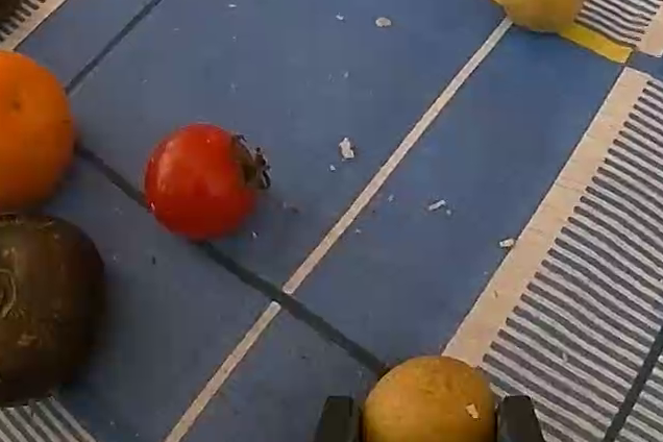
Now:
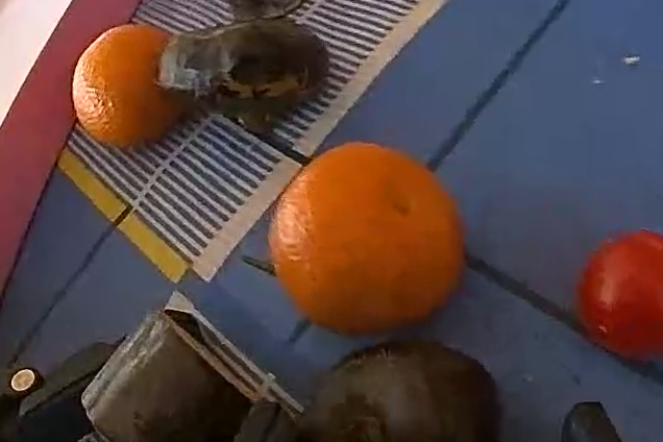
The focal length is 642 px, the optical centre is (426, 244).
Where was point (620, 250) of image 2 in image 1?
[177, 140]
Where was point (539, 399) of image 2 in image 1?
[119, 276]
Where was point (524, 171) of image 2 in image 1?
[149, 81]
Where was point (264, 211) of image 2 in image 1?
out of view
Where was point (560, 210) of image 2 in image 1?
[169, 114]
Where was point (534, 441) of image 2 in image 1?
[110, 312]
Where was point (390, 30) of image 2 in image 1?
out of view
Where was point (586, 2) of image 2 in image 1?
out of view
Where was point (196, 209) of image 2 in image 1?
out of view
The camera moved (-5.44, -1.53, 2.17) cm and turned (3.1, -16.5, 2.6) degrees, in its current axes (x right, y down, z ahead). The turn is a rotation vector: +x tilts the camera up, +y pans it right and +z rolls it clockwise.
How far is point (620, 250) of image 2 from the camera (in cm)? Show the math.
In image 1: (177, 140)
Lens distortion: too large to triangulate
Estimated depth ≈ 12.3 cm
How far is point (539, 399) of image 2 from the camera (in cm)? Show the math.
In image 1: (119, 276)
Lens distortion: too large to triangulate
Estimated depth ≈ 13.4 cm
